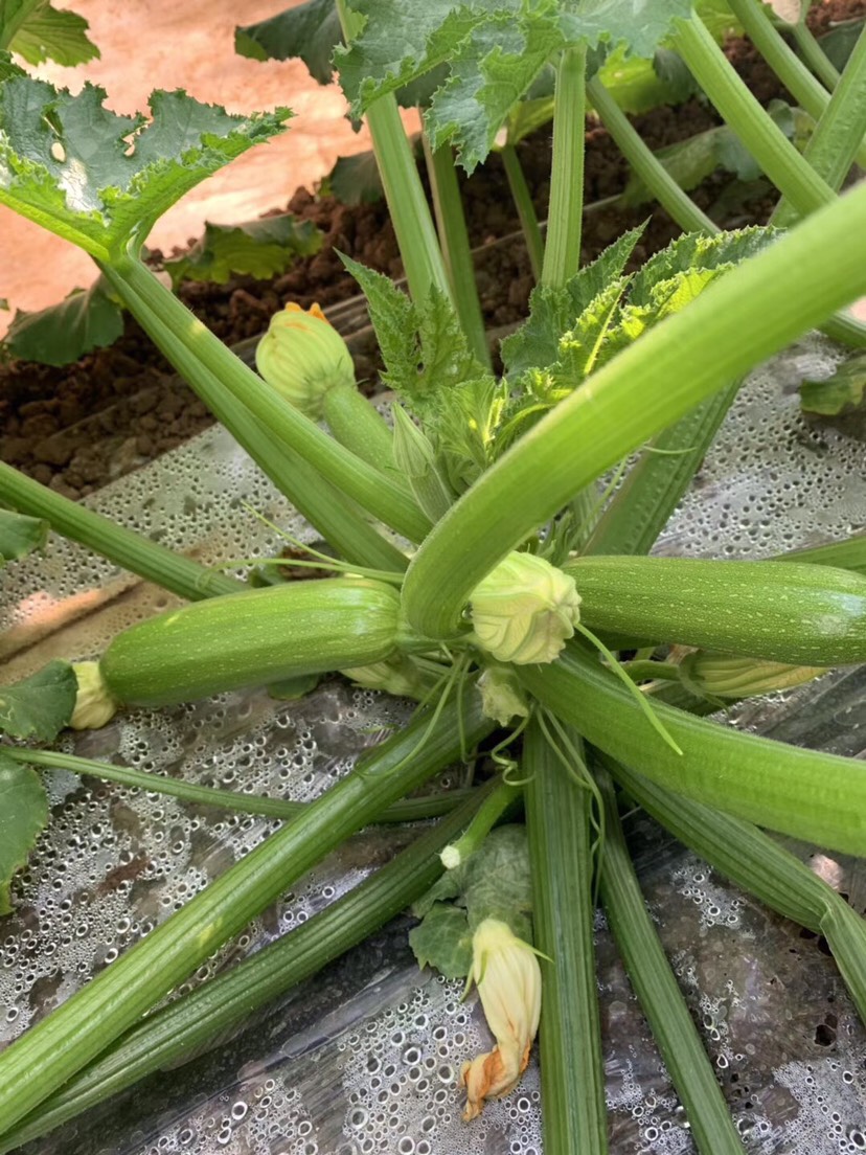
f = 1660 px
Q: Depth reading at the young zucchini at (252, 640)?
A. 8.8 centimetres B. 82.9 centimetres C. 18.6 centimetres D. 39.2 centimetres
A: B
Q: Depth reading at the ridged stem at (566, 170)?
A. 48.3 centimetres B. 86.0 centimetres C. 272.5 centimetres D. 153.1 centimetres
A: B
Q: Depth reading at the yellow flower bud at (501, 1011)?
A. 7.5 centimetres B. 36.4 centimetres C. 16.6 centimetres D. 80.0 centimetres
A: D
